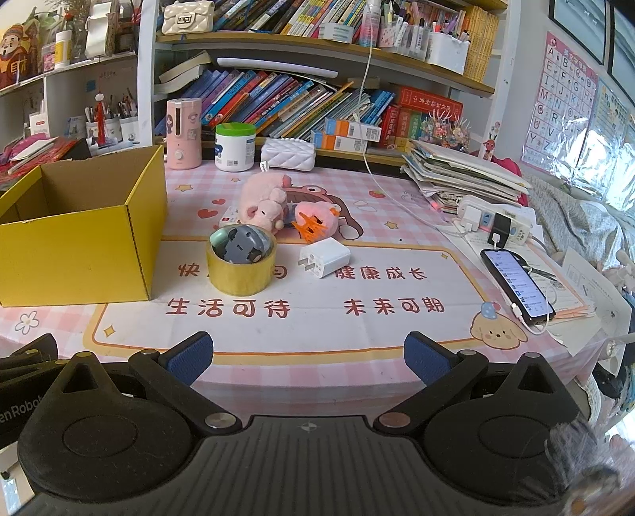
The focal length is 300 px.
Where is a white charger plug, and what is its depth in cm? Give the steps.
Location: (324, 257)
Endpoints: (317, 242), (331, 273)
Span in pixels = √((331 − 317)² + (273 − 242)²) = 34 px
True span ≈ 4.5 cm
Depth = focal length × true span / span in pixels = 300 × 4.5 / 34 = 39.7 cm
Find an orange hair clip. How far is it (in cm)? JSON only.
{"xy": [312, 226], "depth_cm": 40.6}
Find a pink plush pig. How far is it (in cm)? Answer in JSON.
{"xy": [263, 204], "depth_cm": 40.6}
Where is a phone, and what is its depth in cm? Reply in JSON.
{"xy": [516, 284], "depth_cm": 38.5}
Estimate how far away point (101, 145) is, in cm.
71.8
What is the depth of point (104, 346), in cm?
24.1
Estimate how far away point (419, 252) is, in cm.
46.2
